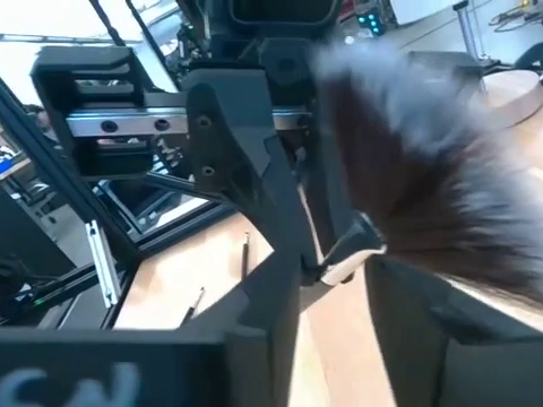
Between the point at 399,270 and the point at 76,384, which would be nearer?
the point at 76,384

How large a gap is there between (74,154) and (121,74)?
4.0 centimetres

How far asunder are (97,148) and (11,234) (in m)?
3.413

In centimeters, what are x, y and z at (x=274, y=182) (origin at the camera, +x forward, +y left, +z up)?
(13.9, -0.1, 0.8)

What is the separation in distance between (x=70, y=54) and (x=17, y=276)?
75.1 cm

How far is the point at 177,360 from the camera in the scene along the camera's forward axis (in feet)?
0.114

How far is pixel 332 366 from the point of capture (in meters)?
0.299

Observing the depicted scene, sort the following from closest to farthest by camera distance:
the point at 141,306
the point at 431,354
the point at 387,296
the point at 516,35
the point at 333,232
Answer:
the point at 431,354 < the point at 387,296 < the point at 333,232 < the point at 141,306 < the point at 516,35

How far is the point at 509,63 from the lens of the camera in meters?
0.567

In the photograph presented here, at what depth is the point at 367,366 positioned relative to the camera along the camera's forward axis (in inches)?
11.12

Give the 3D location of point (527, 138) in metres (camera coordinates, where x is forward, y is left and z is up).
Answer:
(0.426, -0.313, 0.080)

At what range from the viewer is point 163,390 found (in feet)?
0.119

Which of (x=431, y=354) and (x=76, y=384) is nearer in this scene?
(x=76, y=384)

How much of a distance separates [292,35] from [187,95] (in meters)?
0.059

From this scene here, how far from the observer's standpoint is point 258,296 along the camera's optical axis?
2.82 inches

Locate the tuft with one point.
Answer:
[446, 193]

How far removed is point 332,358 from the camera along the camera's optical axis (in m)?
0.305

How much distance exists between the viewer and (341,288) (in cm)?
37.2
